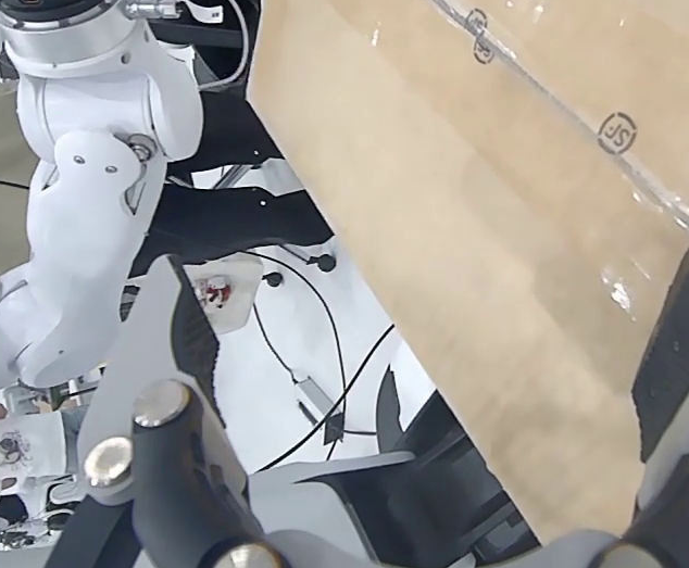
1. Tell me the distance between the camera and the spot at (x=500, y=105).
Around 15.0 centimeters.
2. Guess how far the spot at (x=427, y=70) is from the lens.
Around 17.4 centimeters.
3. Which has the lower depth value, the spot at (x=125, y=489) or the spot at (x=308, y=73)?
The spot at (x=125, y=489).
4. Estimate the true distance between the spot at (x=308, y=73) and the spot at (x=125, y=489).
Around 19.8 centimeters.
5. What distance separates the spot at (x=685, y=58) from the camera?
Around 9.9 centimeters.
